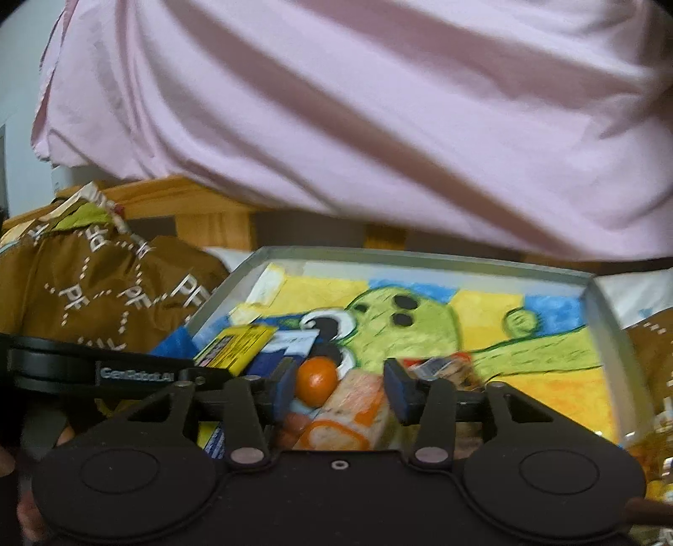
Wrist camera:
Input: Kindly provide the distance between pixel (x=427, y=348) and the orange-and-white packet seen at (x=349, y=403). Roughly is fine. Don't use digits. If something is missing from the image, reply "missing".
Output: Ten centimetres.
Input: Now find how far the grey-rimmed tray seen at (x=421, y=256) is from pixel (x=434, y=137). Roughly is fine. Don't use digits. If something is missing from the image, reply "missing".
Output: Twelve centimetres.
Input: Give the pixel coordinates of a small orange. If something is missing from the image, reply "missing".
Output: (x=316, y=380)
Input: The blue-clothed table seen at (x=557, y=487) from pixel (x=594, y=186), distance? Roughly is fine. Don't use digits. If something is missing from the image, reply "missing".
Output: missing
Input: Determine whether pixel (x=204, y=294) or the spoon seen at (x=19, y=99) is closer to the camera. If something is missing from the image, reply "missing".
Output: missing
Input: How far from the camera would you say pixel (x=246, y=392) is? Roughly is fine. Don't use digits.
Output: Eight centimetres.
